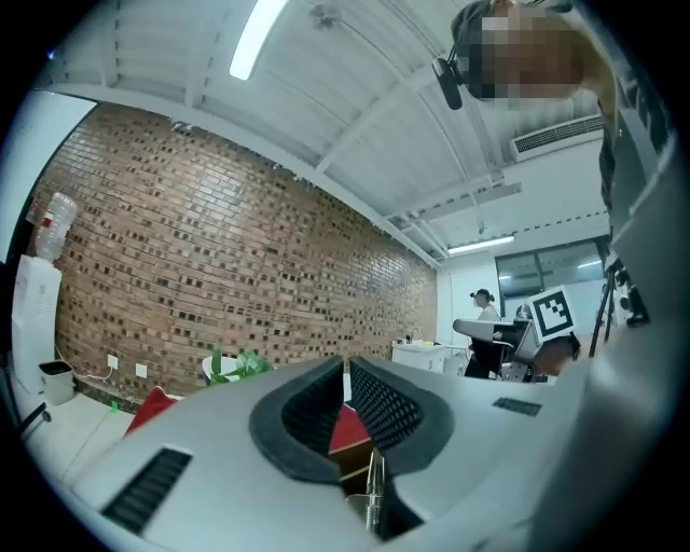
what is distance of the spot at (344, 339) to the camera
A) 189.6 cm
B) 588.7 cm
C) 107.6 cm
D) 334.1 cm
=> A) 189.6 cm
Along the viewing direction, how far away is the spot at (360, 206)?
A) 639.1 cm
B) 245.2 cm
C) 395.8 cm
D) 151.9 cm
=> B) 245.2 cm
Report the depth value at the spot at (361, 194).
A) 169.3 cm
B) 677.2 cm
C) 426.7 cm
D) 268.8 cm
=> D) 268.8 cm
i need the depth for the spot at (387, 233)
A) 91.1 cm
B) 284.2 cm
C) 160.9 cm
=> B) 284.2 cm
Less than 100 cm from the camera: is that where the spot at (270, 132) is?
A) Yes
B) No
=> B) No
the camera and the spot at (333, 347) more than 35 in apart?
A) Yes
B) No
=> A) Yes
